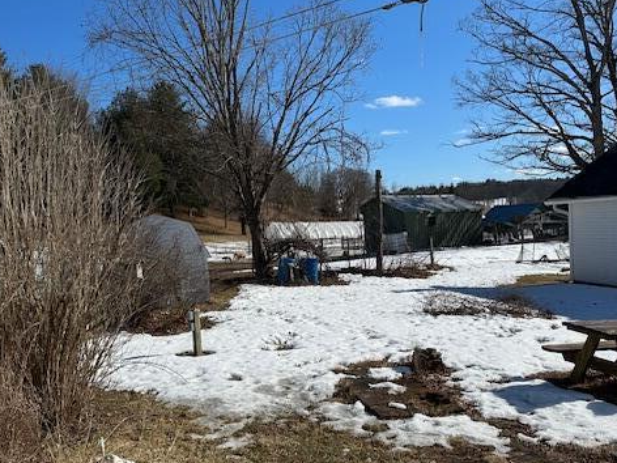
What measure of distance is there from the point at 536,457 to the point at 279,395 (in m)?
2.85

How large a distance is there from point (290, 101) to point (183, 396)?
16.0 metres

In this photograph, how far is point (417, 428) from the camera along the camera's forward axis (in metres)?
5.49

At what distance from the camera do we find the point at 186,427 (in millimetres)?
5559

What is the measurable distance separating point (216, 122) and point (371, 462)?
17.5 metres

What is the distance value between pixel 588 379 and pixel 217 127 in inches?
635

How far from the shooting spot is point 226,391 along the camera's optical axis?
268 inches

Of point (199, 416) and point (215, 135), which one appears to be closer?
point (199, 416)

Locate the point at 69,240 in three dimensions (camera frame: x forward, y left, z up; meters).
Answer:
(4.61, 1.89, -0.07)

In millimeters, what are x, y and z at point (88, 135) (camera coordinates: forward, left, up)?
(5890, 2225, 971)

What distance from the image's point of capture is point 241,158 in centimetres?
2054

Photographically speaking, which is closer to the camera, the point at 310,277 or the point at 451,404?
the point at 451,404

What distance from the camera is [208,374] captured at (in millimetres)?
7633

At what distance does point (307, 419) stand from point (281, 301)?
953 centimetres

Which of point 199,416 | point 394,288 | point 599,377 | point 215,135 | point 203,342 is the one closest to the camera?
point 199,416

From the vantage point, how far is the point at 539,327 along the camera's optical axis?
10.3m

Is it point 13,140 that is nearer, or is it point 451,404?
point 13,140

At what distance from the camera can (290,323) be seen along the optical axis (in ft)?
38.5

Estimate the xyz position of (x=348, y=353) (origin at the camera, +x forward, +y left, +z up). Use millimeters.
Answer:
(8756, -578, -1791)

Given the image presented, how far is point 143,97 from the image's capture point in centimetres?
2117

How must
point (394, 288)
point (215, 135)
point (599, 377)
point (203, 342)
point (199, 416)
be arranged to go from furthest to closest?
point (215, 135) → point (394, 288) → point (203, 342) → point (599, 377) → point (199, 416)

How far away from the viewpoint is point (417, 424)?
560cm

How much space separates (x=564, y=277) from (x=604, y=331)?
47.3ft
